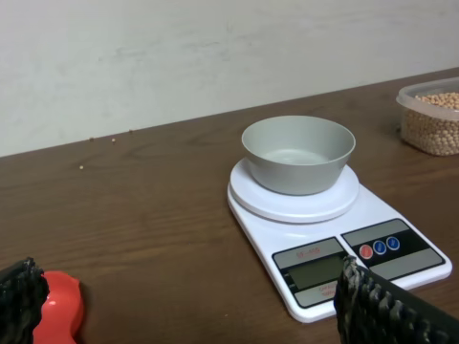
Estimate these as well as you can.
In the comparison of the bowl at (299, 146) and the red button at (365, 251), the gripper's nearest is the red button.
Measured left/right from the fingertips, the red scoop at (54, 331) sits 10.7cm to the left.
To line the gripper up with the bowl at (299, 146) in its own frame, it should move 13.5cm to the right and 7.2cm down.
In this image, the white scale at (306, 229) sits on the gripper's right.
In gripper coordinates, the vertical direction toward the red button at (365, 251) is down.
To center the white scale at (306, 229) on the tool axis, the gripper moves 11.3cm to the right and 11.4cm down.
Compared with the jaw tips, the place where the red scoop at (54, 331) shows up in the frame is lower.
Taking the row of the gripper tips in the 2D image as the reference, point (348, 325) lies below it.
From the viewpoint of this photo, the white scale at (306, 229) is 30.6cm away.
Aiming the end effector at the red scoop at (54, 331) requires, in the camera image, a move down.
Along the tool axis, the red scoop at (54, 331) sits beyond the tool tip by 9.0cm.
